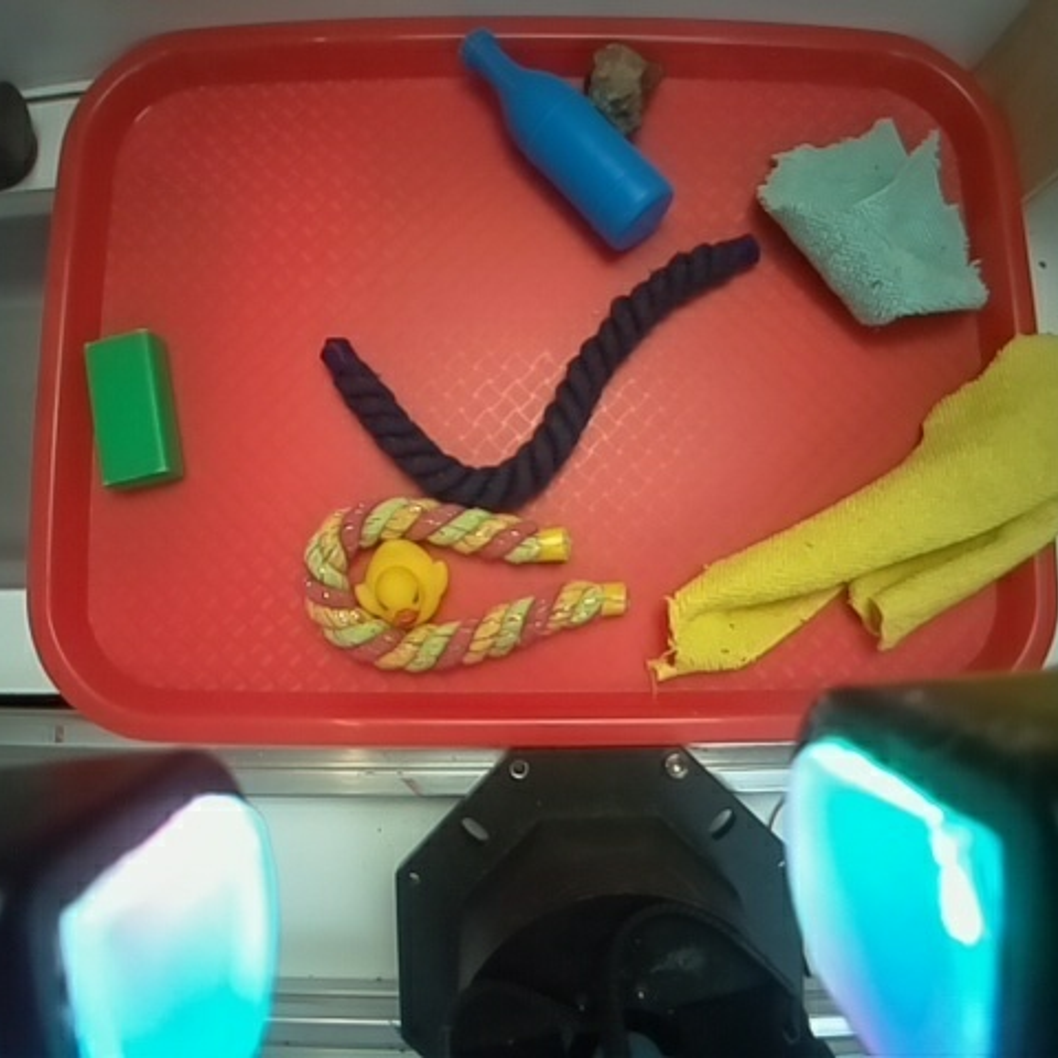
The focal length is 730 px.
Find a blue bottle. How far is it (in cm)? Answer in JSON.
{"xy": [571, 142], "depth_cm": 27.8}
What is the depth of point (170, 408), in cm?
28.7
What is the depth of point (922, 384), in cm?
29.9
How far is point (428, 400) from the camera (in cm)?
29.4
